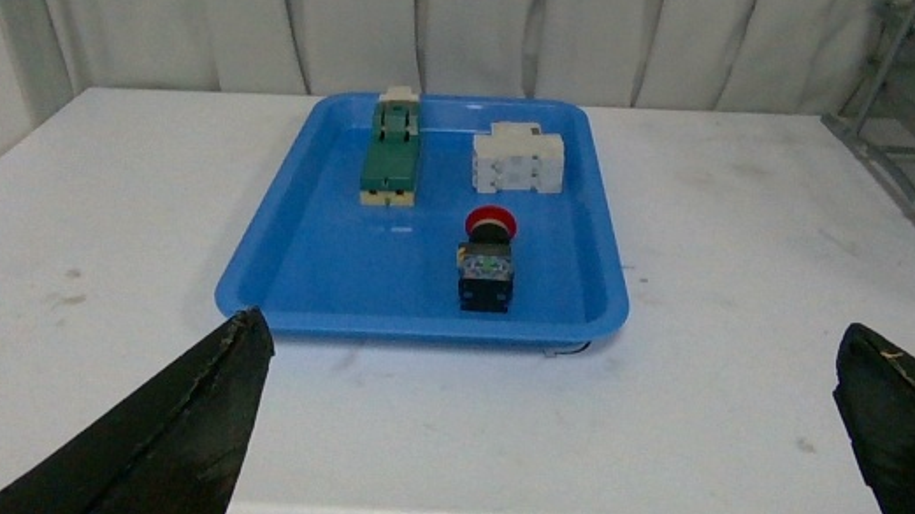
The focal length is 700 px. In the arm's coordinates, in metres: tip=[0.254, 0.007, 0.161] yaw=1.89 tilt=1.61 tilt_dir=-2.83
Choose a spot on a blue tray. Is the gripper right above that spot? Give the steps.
Blue tray: pixel (332, 265)
Where the gripper would land: below the image
Error right in the image ≈ -0.105 m
Error up in the image ≈ 0.343 m
Image right, in the arm's axes = (cos(yaw), sin(yaw)) = (cos(1.89), sin(1.89)) = (-0.314, 0.949)
Image up, in the arm's axes = (-sin(yaw), cos(yaw)) = (-0.949, -0.314)
Move = error right × image right + error up × image up = -0.105 × (-0.314, 0.949) + 0.343 × (-0.949, -0.314) = (-0.293, -0.207) m
Goal = tip + move = (0.254, 0.007) + (-0.293, -0.207) = (-0.039, -0.200) m
Length of the move = √((-0.293)² + (-0.207)²) = 0.359 m
Lined up (within 0.02 m)? 0.359 ≥ 0.02, so no
